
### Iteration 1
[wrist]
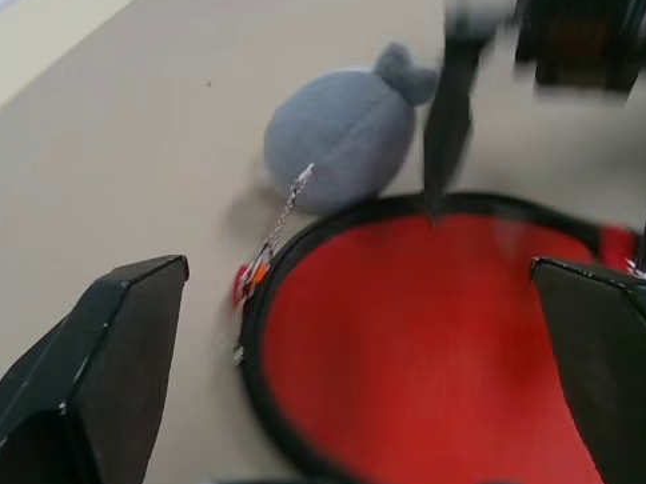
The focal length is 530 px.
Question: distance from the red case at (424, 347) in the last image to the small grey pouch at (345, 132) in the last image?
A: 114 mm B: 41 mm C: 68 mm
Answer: A

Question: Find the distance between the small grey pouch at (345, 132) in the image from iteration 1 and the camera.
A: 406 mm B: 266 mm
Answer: B


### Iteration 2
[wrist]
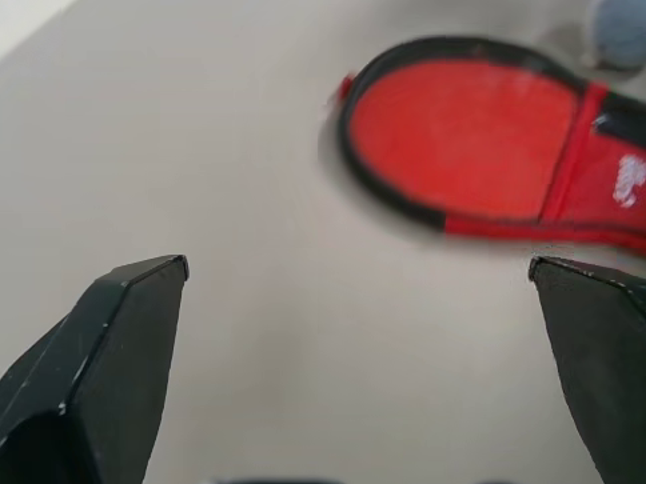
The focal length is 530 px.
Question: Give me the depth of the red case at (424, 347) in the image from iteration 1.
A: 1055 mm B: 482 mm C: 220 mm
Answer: C

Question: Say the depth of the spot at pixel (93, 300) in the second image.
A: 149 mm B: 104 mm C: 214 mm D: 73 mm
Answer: D

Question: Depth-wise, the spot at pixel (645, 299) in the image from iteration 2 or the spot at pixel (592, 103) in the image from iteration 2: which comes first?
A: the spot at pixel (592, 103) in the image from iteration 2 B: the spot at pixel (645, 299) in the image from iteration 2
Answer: B

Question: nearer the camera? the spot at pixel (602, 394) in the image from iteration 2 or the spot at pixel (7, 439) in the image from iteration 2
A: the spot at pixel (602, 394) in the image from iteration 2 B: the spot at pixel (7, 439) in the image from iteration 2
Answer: B

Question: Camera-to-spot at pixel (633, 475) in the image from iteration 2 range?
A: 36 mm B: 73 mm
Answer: B

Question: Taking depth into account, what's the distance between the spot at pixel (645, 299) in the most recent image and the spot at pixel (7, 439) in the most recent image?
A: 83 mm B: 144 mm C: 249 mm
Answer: A

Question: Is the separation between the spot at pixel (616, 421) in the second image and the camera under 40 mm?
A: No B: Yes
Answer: A

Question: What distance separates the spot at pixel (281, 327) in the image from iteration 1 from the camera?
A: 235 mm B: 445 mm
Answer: A

